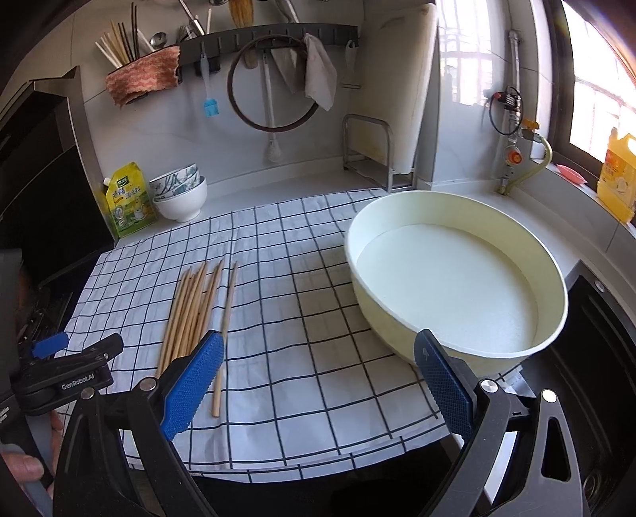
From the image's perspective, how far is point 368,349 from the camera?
242 millimetres

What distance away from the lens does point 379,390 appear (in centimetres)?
20.6

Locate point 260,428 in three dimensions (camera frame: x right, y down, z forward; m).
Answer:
(-0.053, 0.141, 0.182)

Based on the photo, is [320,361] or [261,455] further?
[320,361]

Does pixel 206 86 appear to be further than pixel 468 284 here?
Yes

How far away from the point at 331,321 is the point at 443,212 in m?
0.254

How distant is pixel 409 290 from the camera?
0.898 feet

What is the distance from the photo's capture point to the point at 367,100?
0.457 metres

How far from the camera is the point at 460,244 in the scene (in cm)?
32.8

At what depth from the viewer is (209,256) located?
38.6cm

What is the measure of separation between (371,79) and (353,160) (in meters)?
0.251

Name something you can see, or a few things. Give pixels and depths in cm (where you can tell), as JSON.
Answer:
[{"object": "wall holder", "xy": [139, 80]}, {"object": "whole cream basin", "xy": [457, 278], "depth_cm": 27.9}, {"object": "yellow jug", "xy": [618, 177]}]

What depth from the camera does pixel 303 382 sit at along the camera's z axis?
21.8 cm

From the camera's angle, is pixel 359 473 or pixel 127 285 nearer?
pixel 359 473

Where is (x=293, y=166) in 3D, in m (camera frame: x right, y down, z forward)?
(-0.068, -0.280, 0.605)

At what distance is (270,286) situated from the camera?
0.322 metres

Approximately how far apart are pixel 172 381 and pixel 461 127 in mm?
609

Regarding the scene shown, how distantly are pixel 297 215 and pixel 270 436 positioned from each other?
37.2cm
